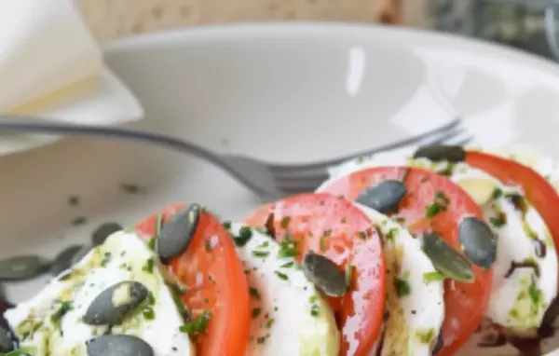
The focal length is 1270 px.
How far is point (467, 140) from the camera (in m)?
0.377
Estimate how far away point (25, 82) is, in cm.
35.3
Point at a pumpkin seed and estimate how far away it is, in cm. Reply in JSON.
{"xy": [115, 303], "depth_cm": 27.1}
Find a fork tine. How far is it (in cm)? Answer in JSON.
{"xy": [368, 153], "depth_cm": 38.4}
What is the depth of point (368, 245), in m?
0.278
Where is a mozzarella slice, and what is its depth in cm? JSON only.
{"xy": [511, 232], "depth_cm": 30.2}
